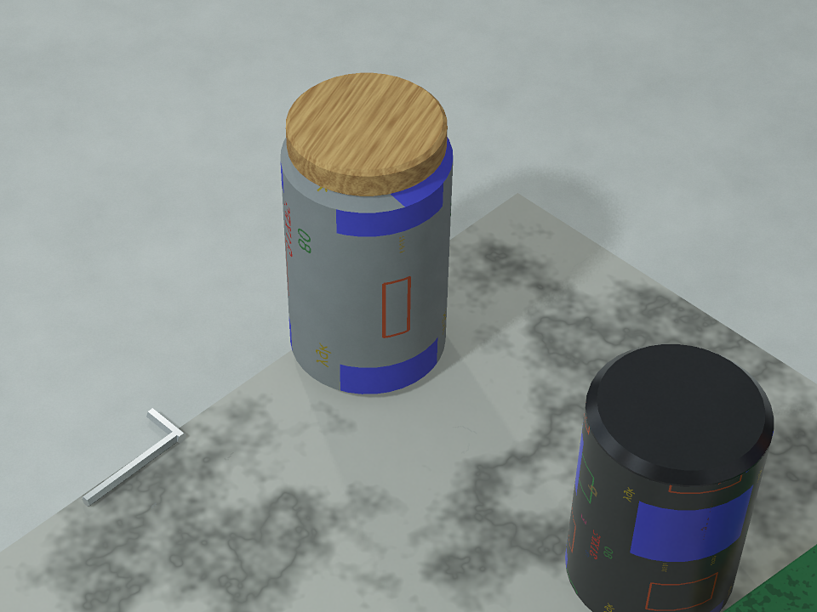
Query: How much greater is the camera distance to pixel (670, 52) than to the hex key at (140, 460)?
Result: approximately 23.3 cm
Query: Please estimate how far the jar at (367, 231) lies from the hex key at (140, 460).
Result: approximately 15.5 cm
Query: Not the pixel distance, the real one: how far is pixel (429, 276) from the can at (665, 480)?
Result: approximately 17.2 cm
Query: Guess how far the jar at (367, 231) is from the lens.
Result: approximately 72.2 cm
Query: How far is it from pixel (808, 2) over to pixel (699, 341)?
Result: approximately 31.0 cm
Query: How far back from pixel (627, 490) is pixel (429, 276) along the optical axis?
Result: approximately 11.2 cm
